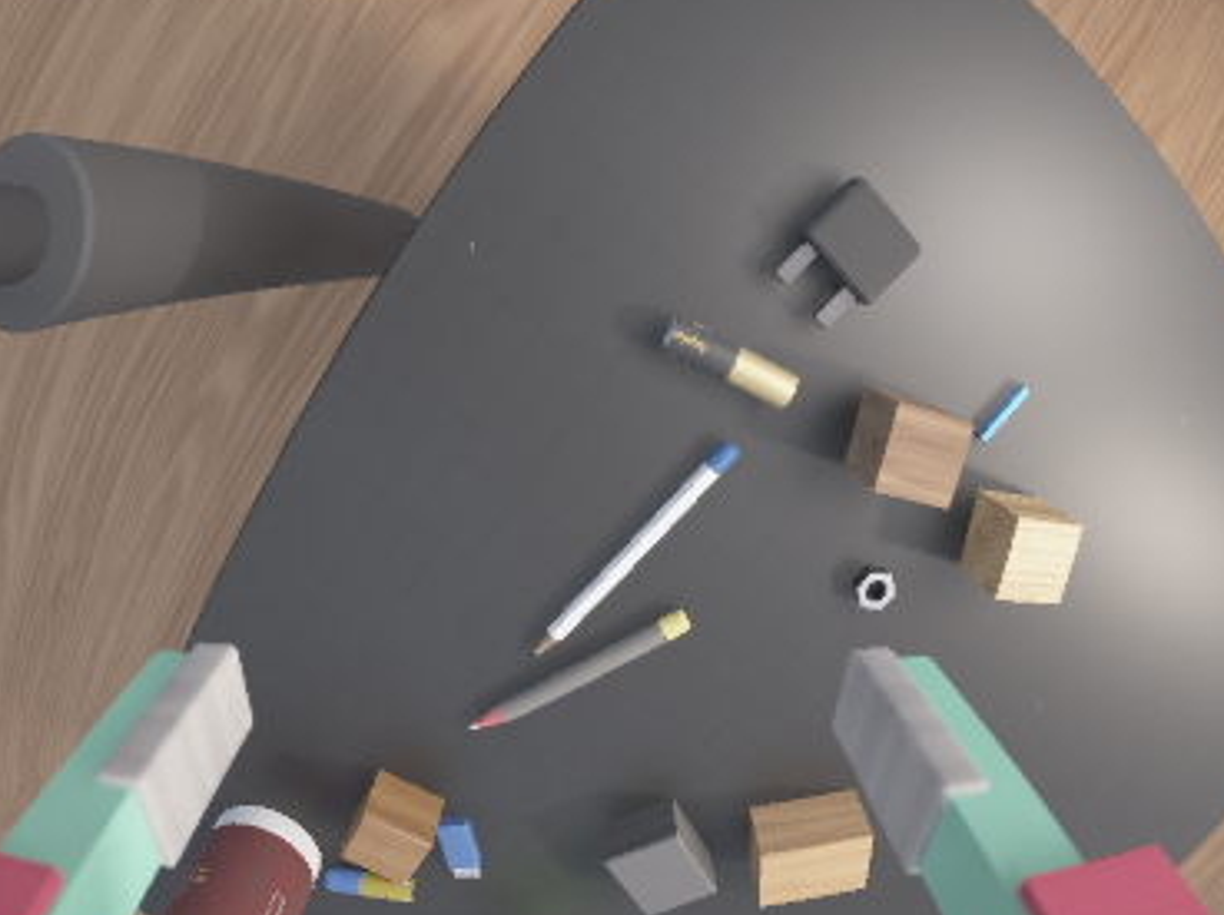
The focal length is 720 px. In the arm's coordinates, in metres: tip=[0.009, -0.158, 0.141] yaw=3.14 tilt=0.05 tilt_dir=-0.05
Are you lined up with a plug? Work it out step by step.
Plug: at (854, 246)
Going straight down, the gripper lands at: (567, 441)
Error right in the image ≈ 0.104 m
Error up in the image ≈ 0.081 m
Image right, in the arm's axes = (cos(yaw), sin(yaw)) = (cos(3.14), sin(3.14)) = (-1.000, 0.002)
Image up, in the arm's axes = (-sin(yaw), cos(yaw)) = (-0.002, -1.000)
Move = error right × image right + error up × image up = 0.104 × (-1.000, 0.002) + 0.081 × (-0.002, -1.000) = (-0.104, -0.081) m
Goal = tip + move = (0.009, -0.158) + (-0.104, -0.081) = (-0.095, -0.239) m
Distance to move = √((-0.104)² + (-0.081)²) = 0.132 m
Lined up (within 0.02 m)? 0.132 ≥ 0.02, so no
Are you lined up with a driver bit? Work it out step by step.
Driver bit: at (1003, 412)
Going straight down, the gripper lands at: (567, 441)
Error right in the image ≈ 0.182 m
Error up in the image ≈ 0.023 m
Image right, in the arm's axes = (cos(yaw), sin(yaw)) = (cos(3.14), sin(3.14)) = (-1.000, 0.002)
Image up, in the arm's axes = (-sin(yaw), cos(yaw)) = (-0.002, -1.000)
Move = error right × image right + error up × image up = 0.182 × (-1.000, 0.002) + 0.023 × (-0.002, -1.000) = (-0.182, -0.023) m
Goal = tip + move = (0.009, -0.158) + (-0.182, -0.023) = (-0.173, -0.181) m
Distance to move = √((-0.182)² + (-0.023)²) = 0.183 m
Lined up (within 0.02 m)? 0.183 ≥ 0.02, so no
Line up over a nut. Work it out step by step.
Nut: at (884, 588)
Going straight down, the gripper lands at: (567, 441)
Error right in the image ≈ 0.138 m
Error up in the image ≈ -0.057 m
Image right, in the arm's axes = (cos(yaw), sin(yaw)) = (cos(3.14), sin(3.14)) = (-1.000, 0.002)
Image up, in the arm's axes = (-sin(yaw), cos(yaw)) = (-0.002, -1.000)
Move = error right × image right + error up × image up = 0.138 × (-1.000, 0.002) + (-0.057) × (-0.002, -1.000) = (-0.138, 0.057) m
Goal = tip + move = (0.009, -0.158) + (-0.138, 0.057) = (-0.129, -0.101) m
Distance to move = √((-0.138)² + 0.057²) = 0.149 m
Lined up before the move (within 0.02 m)? 0.149 ≥ 0.02, so no
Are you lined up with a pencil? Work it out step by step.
Pencil: at (638, 545)
Going straight down, the gripper lands at: (567, 441)
Error right in the image ≈ 0.029 m
Error up in the image ≈ -0.039 m
Image right, in the arm's axes = (cos(yaw), sin(yaw)) = (cos(3.14), sin(3.14)) = (-1.000, 0.002)
Image up, in the arm's axes = (-sin(yaw), cos(yaw)) = (-0.002, -1.000)
Move = error right × image right + error up × image up = 0.029 × (-1.000, 0.002) + (-0.039) × (-0.002, -1.000) = (-0.029, 0.039) m
Goal = tip + move = (0.009, -0.158) + (-0.029, 0.039) = (-0.020, -0.119) m
Distance to move = √((-0.029)² + 0.039²) = 0.049 m
Lined up (within 0.02 m)? 0.049 ≥ 0.02, so no
